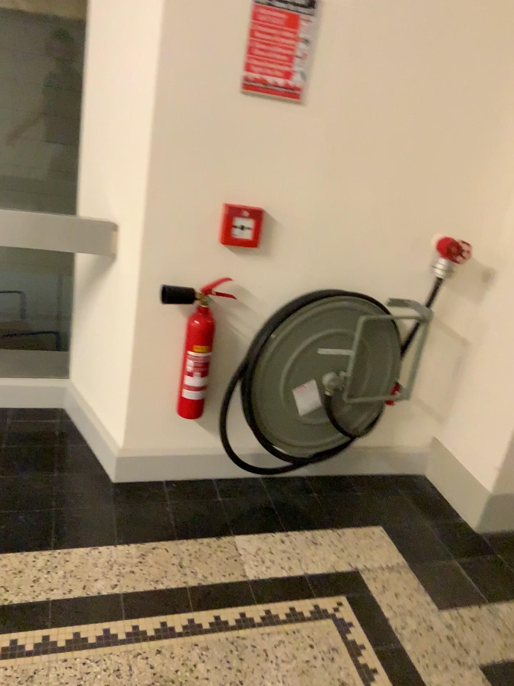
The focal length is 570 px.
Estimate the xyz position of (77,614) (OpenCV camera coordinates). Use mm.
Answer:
(-515, 778, 1622)

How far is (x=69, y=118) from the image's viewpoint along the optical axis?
220cm

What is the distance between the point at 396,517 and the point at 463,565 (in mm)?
299

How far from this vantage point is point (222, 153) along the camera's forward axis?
186 centimetres

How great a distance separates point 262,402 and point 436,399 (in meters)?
0.89

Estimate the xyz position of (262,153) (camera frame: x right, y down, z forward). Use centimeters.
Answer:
(1, -63, 190)

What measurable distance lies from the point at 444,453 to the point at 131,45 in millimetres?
1977

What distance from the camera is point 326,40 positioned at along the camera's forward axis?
181 cm

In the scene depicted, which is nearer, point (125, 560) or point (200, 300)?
point (125, 560)

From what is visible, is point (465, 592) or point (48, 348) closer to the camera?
point (465, 592)

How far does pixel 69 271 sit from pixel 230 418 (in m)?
0.94

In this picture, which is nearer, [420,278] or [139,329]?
[139,329]

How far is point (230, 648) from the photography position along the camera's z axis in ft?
5.24

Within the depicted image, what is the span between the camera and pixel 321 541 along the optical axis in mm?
2072

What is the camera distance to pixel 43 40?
2092 mm

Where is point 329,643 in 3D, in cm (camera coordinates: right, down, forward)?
(21, 88, 166)

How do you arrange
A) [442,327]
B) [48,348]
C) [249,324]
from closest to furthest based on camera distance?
[249,324]
[442,327]
[48,348]

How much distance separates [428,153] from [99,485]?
1.73 metres

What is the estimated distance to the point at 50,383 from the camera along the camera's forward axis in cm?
261

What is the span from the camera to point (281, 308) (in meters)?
2.05

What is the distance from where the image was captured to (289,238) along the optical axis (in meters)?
2.05

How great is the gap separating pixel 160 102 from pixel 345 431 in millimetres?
1401

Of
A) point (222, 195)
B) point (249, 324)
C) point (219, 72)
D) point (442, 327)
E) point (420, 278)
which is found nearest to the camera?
point (219, 72)
